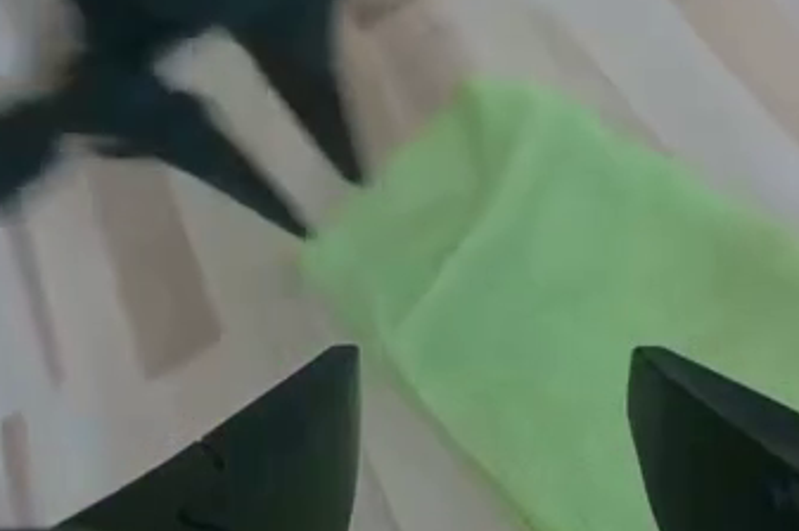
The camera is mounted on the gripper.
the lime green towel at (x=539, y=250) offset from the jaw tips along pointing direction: 21.7 cm
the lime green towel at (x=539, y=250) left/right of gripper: right
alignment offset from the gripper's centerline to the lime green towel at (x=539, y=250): right 4.0 cm / down 6.5 cm
